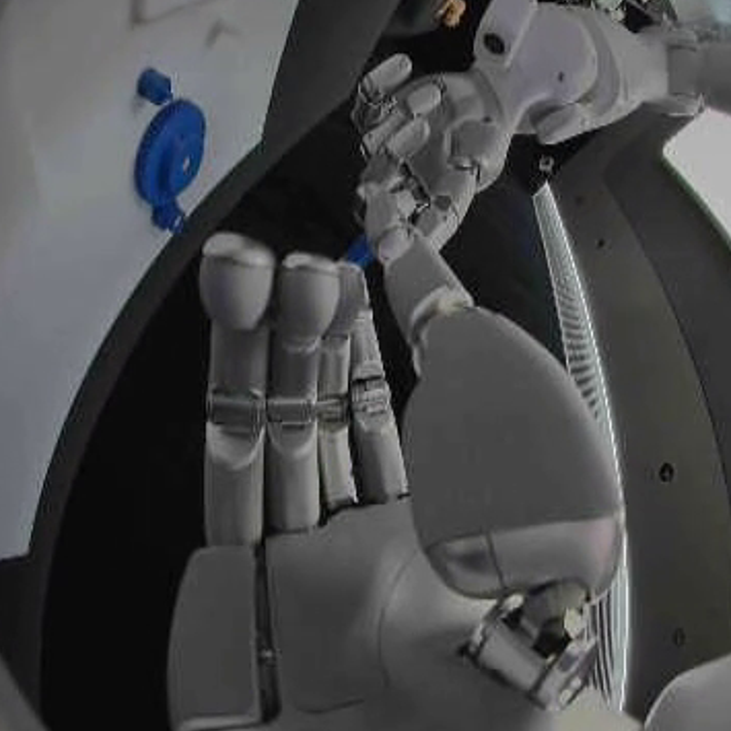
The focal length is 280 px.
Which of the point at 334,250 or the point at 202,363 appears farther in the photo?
the point at 334,250

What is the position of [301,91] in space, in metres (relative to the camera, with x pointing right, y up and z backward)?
(-0.101, 0.302, -0.308)

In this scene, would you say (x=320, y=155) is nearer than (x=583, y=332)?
Yes

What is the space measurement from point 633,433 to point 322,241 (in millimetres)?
1754

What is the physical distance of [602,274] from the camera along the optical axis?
1.455 m

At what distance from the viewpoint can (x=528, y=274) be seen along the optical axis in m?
1.716

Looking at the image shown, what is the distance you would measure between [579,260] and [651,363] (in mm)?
957

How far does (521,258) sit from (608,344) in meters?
0.794

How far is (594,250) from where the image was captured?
5.107 feet

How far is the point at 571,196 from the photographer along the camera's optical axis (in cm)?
185.7

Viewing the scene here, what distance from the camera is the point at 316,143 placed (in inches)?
38.35

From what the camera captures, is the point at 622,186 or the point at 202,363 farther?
the point at 622,186

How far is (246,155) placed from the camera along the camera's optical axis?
0.915 ft

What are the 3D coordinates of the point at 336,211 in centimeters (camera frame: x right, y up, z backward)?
(-11.3, 44.3, -93.8)

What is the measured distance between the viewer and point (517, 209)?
2.018m

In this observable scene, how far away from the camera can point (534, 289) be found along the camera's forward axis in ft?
5.622

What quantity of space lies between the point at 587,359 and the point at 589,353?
3.8 centimetres

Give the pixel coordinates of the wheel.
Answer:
[165, 157]
